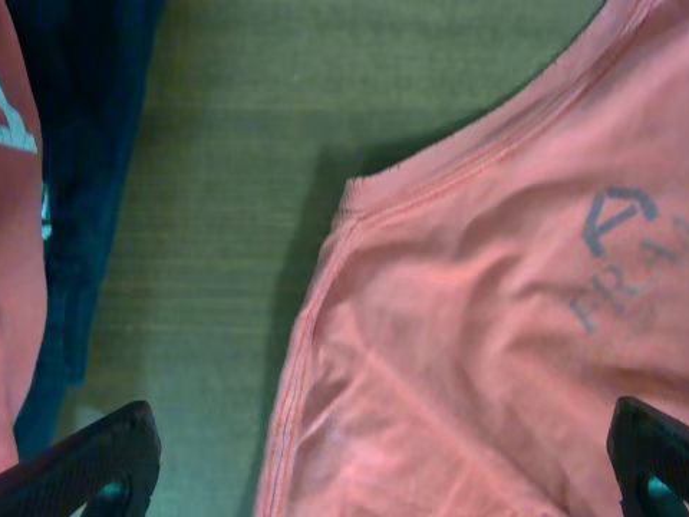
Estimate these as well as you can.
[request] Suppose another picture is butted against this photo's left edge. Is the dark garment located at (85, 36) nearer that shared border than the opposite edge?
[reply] Yes
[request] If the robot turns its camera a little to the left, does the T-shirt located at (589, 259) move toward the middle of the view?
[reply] No
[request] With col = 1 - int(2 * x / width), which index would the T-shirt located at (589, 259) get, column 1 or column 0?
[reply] Column 0
